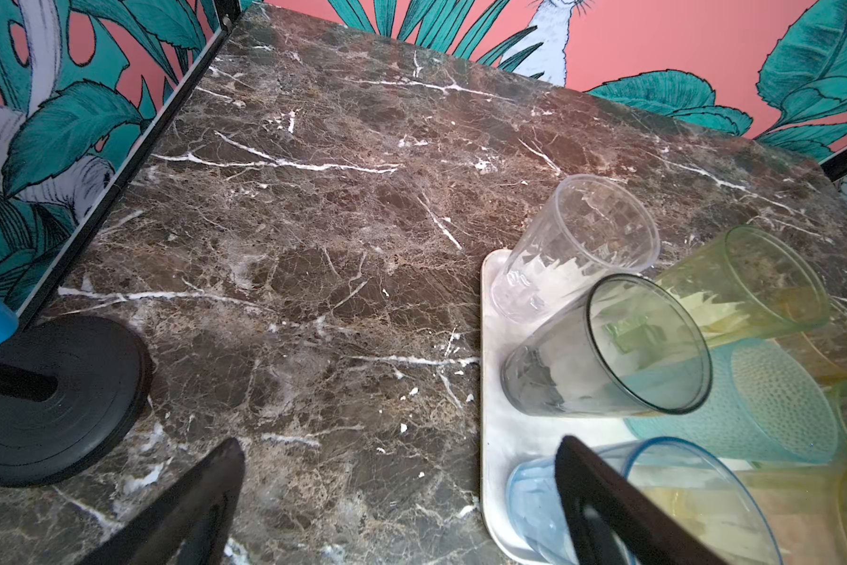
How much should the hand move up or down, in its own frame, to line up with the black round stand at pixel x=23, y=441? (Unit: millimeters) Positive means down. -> 107
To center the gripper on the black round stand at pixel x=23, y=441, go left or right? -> left
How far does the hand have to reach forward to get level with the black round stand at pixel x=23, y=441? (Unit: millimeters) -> 83
